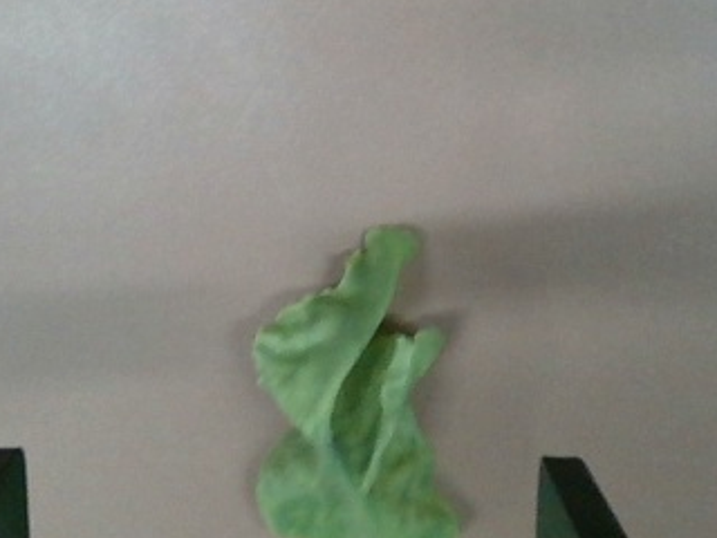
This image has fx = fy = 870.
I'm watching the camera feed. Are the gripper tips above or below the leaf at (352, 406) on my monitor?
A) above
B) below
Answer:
B
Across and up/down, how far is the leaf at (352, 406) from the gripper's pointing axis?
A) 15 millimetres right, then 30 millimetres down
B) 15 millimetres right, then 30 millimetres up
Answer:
A
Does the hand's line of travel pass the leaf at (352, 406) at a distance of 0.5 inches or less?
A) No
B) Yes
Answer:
A
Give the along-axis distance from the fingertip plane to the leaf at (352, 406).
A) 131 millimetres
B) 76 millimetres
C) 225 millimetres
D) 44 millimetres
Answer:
A
